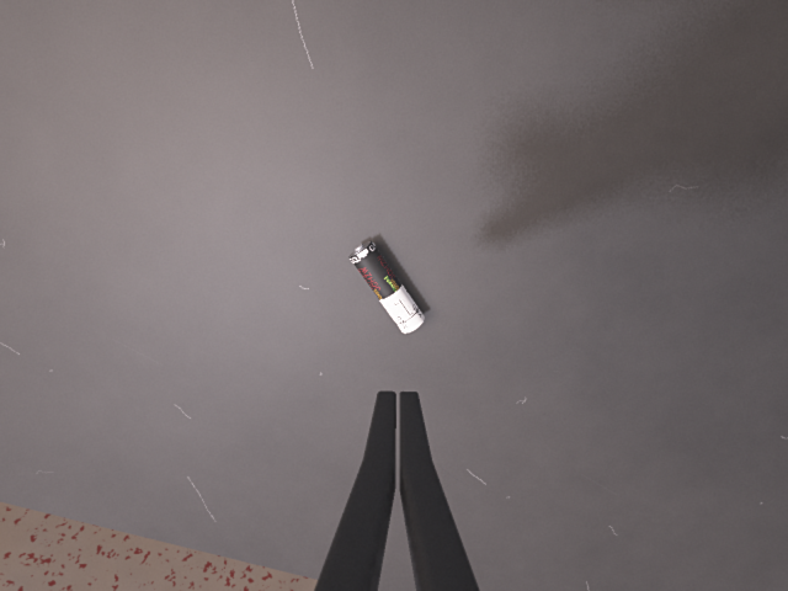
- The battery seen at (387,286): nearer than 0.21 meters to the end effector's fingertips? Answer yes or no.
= Yes.
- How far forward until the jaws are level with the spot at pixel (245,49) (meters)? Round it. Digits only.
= 0.10
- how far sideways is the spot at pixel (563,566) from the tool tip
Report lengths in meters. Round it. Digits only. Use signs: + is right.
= 0.12
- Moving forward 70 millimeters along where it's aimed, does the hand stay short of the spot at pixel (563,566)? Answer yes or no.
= Yes.
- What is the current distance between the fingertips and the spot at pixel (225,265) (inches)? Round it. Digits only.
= 6
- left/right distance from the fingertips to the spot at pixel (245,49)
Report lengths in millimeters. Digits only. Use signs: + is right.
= -67
